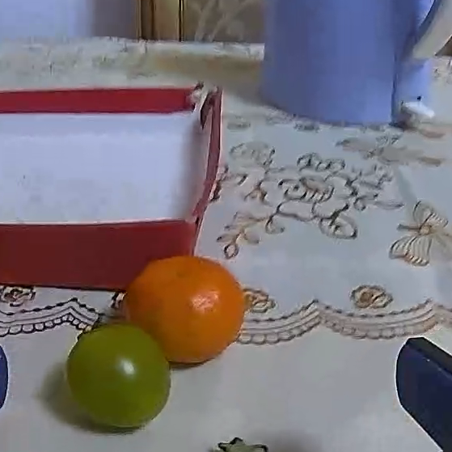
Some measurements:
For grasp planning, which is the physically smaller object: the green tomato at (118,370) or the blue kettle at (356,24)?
the green tomato

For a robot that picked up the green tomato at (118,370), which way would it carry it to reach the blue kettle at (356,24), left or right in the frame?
right

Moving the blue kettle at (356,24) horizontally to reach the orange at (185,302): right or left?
left

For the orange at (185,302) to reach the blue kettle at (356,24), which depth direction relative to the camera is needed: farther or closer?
farther

